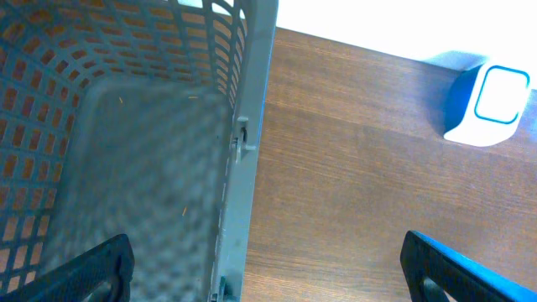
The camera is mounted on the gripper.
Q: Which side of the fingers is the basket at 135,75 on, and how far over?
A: From here, 21.7 cm left.
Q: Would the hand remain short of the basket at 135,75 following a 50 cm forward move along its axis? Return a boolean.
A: False
